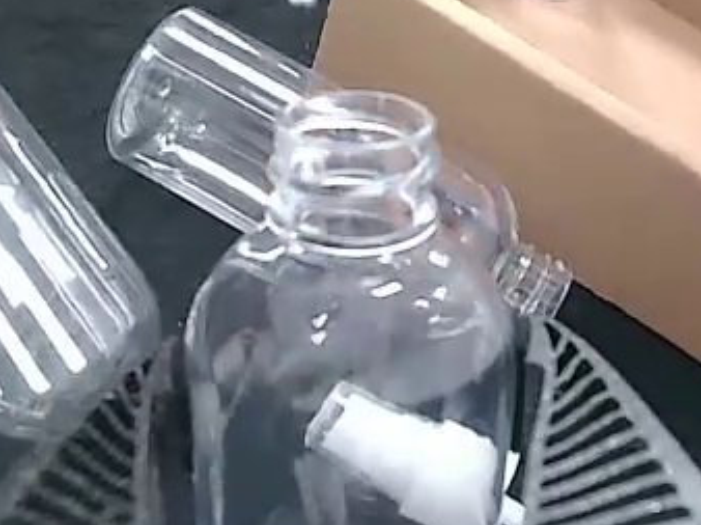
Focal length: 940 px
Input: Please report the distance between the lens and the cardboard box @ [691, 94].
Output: 31.5 cm.
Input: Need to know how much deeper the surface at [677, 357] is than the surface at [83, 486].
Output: 14.8 cm.
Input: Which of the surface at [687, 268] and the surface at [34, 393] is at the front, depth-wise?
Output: The surface at [34, 393].
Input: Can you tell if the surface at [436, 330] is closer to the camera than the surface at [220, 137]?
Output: Yes.
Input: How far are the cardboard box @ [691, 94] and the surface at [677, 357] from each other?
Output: 10.9 cm.
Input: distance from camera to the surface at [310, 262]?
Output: 11.4 cm.
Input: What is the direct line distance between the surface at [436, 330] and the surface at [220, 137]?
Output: 12.4 cm.
